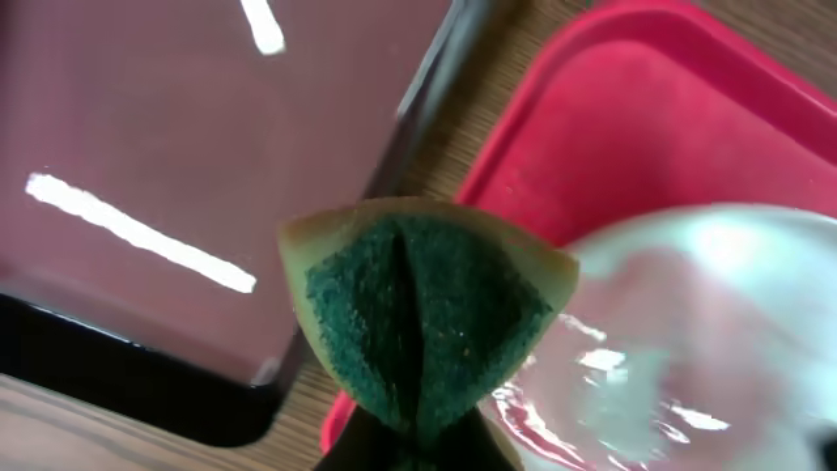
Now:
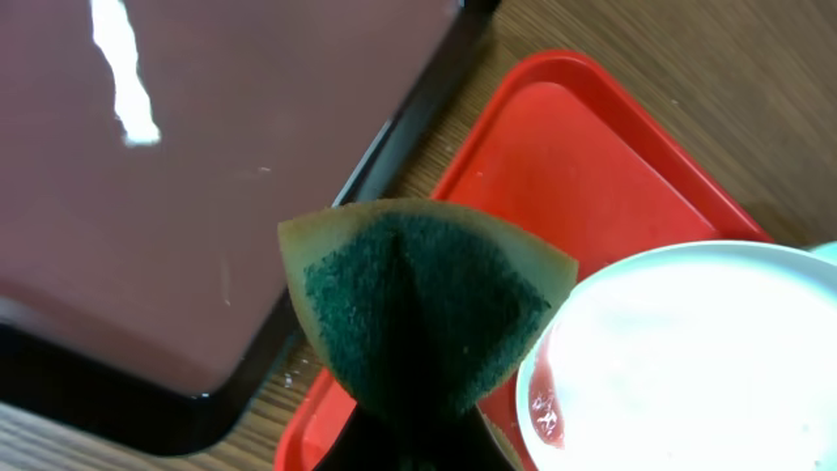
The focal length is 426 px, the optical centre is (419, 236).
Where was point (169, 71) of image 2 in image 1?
[172, 104]
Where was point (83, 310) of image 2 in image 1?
[157, 318]
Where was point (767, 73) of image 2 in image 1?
out of view
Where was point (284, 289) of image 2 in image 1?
hidden
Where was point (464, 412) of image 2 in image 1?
on the gripper
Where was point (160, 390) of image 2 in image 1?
[226, 378]
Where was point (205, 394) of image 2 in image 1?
[259, 383]
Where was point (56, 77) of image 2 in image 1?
[86, 127]
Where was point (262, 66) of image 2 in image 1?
[257, 83]
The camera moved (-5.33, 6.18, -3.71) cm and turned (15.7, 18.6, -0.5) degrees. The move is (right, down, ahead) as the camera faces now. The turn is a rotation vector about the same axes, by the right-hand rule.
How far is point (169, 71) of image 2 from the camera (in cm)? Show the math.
Match in image 1: (172, 104)
Lens distortion: small
With the camera's turn undone = (172, 104) rotated by (-15.7, -18.6, 0.5) degrees = (-41, 202)
Parallax in x = -41 - 169 = -210 px
Pixels from centre = -41 - 419 = -460 px
Depth = (focal length * move right - pixels from centre * move ahead) / parallax = (426 * (-5.33) - (-460) * (-3.71)) / (-210) = (-2270.58 - 1706.6) / (-210) = -3977.18 / (-210) = 18.9 cm
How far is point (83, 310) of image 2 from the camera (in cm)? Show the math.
Match in image 1: (157, 318)
Lens distortion: small
With the camera's turn undone = (157, 318) rotated by (-15.7, -18.6, 0.5) degrees = (-151, 503)
Parallax in x = -151 - 83 = -234 px
Pixels from centre = -151 - 419 = -570 px
Depth = (focal length * move right - pixels from centre * move ahead) / parallax = (426 * (-5.33) - (-570) * (-3.71)) / (-234) = (-2270.58 - 2114.7) / (-234) = -4385.28 / (-234) = 18.7 cm
